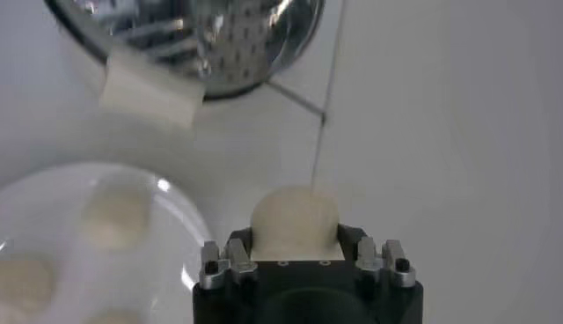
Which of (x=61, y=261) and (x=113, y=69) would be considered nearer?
(x=113, y=69)

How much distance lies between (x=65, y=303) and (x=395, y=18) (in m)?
0.866

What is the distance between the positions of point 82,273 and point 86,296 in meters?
0.031

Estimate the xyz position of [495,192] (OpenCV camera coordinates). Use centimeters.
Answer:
(57.5, 6.8, 77.9)

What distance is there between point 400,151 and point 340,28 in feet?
1.069

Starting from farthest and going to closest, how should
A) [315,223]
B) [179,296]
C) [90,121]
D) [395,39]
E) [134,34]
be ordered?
[395,39] > [179,296] > [90,121] > [134,34] > [315,223]

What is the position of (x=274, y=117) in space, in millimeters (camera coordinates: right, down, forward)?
(-17, -94, 551)

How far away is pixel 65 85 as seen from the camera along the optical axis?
0.387 m

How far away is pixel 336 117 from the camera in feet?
2.050

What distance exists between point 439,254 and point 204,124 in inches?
26.51

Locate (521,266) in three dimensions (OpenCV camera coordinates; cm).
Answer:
(64.9, 27.0, 78.4)

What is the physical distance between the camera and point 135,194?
1.345 feet

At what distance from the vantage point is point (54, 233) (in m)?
0.366

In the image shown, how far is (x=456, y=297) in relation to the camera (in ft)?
2.525

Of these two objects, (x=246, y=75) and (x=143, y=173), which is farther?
(x=143, y=173)

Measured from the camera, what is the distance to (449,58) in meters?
0.797

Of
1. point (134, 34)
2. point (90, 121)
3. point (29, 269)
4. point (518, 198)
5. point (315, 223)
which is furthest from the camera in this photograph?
point (518, 198)

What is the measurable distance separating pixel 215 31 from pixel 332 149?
1.126 ft

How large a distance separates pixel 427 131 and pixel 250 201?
0.524 metres

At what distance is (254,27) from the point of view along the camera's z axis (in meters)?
0.368

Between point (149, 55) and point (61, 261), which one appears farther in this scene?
point (61, 261)

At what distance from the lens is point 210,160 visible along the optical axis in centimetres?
48.2

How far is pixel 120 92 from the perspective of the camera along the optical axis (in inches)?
9.79
